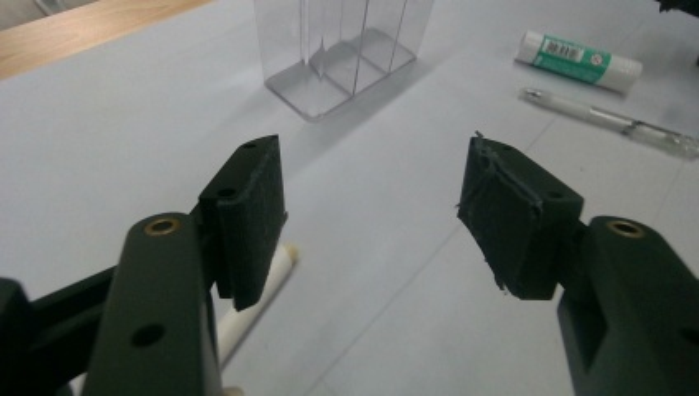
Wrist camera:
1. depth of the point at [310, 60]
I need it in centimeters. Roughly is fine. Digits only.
22
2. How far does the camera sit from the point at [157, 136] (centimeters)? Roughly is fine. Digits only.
24
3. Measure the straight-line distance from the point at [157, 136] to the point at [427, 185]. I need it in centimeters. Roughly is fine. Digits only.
18
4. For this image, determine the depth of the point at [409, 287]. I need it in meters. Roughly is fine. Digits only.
0.20
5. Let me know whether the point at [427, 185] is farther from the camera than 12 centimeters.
Yes.
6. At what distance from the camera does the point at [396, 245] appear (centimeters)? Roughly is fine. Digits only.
21
